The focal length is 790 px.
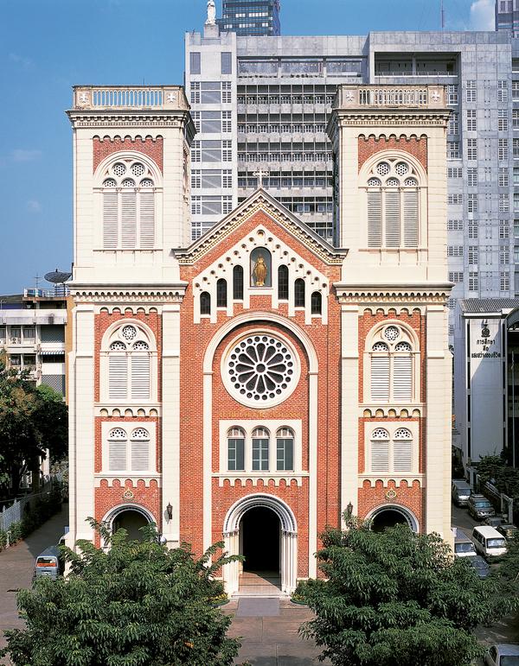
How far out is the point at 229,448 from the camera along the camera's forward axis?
114 ft

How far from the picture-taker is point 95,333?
114 feet

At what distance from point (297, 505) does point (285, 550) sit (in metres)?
2.06

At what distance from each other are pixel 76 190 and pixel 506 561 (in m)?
23.3

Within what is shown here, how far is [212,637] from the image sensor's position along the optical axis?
21.0 meters

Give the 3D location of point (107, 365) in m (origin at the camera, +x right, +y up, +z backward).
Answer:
(-6.63, -1.43, -34.62)

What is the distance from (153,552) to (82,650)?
4.06m

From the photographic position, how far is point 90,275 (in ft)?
114

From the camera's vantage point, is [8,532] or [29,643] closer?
[29,643]

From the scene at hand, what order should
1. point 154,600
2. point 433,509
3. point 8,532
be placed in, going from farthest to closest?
1. point 8,532
2. point 433,509
3. point 154,600

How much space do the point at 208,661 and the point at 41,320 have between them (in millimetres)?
60732

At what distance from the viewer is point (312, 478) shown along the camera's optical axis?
34344 mm

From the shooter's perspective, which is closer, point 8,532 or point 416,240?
point 416,240

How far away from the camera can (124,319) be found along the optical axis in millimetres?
34719

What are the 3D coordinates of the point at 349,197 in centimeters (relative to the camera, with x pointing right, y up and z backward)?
(392, 594, -3472)

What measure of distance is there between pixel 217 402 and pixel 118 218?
9.17m

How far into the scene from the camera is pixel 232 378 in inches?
1373

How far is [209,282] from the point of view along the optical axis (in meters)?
34.7

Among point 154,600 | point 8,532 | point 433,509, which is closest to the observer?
point 154,600

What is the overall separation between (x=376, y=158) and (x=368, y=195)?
1661 millimetres

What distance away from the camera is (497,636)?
29906mm

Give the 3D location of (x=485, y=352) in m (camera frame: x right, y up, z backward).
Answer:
(17.97, -1.51, -63.03)

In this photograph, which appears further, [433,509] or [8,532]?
[8,532]
